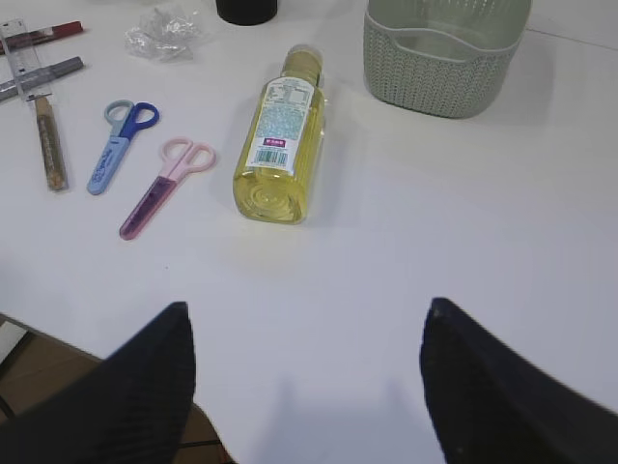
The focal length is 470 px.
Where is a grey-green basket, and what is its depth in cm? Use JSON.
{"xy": [444, 43], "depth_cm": 42.9}
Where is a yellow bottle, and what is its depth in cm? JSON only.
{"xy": [278, 135], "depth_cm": 39.4}
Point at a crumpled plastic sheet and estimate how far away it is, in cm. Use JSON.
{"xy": [162, 29], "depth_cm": 59.1}
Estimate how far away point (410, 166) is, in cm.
46.3
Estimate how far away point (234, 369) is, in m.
0.337
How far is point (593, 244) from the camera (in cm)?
41.0
